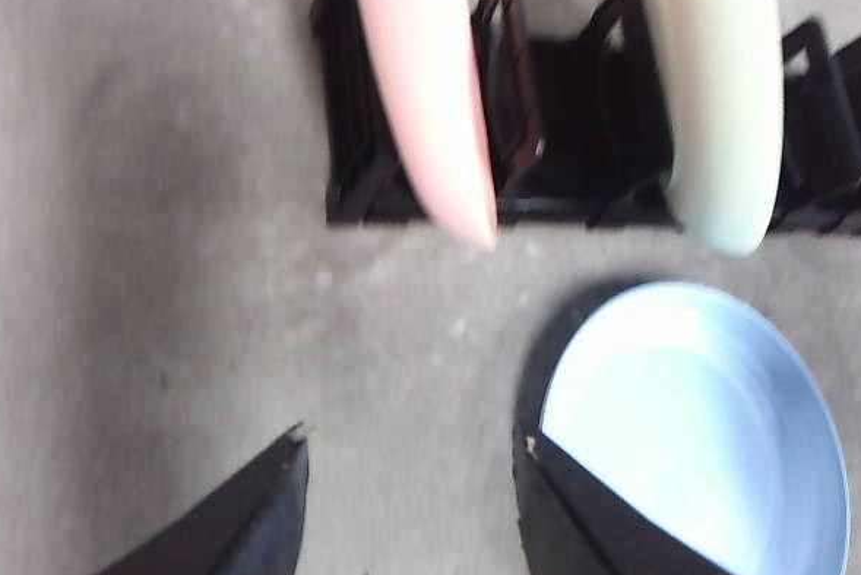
To get to the blue plate at (x=695, y=438), must the pink plate at (x=424, y=79) move right or left in the picture?
Options: right | left
right

Which is it for the pink plate at (x=424, y=79) to reach the blue plate at (x=695, y=438): farther from the camera, or closer to it?
Options: closer | farther
farther

Which vertical direction in the frame moves the gripper away from the pink plate at (x=424, y=79)?
Options: down | up
down

